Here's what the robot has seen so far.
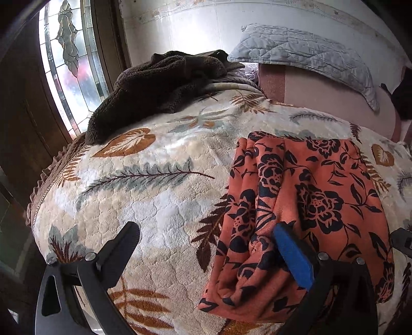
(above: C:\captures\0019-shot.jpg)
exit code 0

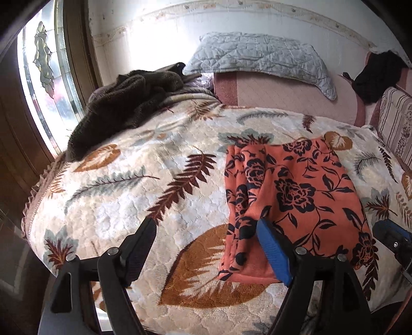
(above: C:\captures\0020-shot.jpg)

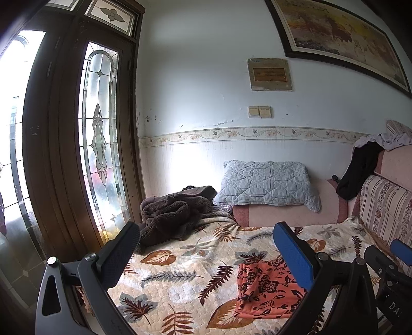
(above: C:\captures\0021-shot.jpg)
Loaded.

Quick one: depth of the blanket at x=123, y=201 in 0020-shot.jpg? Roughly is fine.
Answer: Maybe 260 mm.
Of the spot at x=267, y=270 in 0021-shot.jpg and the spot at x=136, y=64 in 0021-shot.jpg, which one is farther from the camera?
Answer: The more distant is the spot at x=136, y=64 in 0021-shot.jpg.
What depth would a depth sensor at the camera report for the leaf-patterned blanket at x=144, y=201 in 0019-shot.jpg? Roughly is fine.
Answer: 211 mm.
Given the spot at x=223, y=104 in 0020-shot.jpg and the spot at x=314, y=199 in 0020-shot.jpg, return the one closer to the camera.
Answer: The closer one is the spot at x=314, y=199 in 0020-shot.jpg.
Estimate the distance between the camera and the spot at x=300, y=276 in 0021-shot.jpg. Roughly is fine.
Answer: It's 66 mm away.
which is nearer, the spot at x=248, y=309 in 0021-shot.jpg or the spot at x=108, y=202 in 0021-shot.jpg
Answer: The spot at x=248, y=309 in 0021-shot.jpg is nearer the lens.
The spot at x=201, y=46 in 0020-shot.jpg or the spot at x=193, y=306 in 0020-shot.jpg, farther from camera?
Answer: The spot at x=201, y=46 in 0020-shot.jpg, I'd say.
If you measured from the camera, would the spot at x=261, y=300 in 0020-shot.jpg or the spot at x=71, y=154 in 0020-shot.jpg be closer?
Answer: Looks like the spot at x=261, y=300 in 0020-shot.jpg.
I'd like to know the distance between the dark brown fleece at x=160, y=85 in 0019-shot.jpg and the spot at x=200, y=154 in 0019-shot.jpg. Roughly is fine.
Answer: 304 mm or so.
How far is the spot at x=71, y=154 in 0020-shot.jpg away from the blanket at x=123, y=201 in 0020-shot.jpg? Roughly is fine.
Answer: Roughly 298 mm in a straight line.
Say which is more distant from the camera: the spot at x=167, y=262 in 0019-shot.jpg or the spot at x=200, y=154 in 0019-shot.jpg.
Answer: That would be the spot at x=200, y=154 in 0019-shot.jpg.
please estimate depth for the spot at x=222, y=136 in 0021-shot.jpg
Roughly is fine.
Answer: Around 1176 mm.
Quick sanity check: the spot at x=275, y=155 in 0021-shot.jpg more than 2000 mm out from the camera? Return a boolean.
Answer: false
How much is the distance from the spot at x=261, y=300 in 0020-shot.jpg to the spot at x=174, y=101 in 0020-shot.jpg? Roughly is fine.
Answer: Somewhere around 648 mm.
